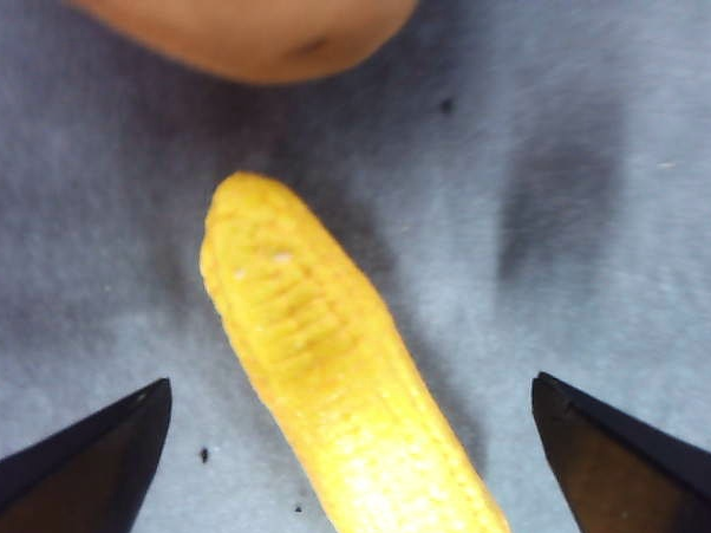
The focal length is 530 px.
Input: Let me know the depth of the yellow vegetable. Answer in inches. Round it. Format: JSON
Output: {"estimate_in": 5}
